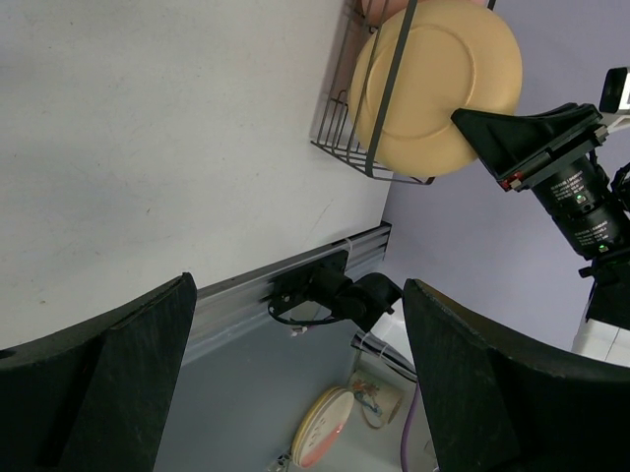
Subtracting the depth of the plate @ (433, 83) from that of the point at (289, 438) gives 45.7 cm.
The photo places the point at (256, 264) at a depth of 54.0 cm.
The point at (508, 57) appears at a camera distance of 38.1 cm.
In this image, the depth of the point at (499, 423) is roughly 7.3 cm.
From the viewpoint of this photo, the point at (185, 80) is 35.3 cm away.
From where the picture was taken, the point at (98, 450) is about 8.5 cm away.
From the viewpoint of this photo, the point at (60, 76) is 27.4 cm away.
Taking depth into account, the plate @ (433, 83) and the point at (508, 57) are 7.4 cm apart.
